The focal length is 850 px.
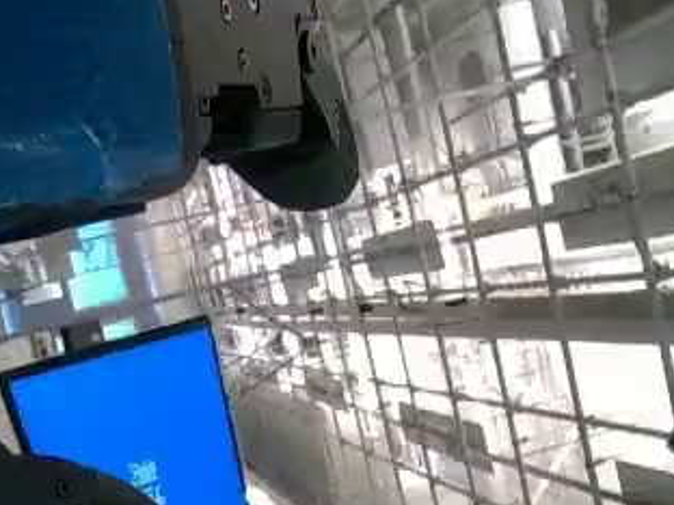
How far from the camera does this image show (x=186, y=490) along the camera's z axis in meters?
1.346

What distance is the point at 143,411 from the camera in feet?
4.369

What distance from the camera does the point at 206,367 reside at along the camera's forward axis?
4.519 feet

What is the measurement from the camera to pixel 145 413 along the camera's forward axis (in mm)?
1333

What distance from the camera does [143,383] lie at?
1337mm

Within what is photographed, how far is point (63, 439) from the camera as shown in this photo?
128.0 centimetres

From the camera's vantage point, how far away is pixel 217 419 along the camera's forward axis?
1.375 metres

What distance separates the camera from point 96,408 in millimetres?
1304
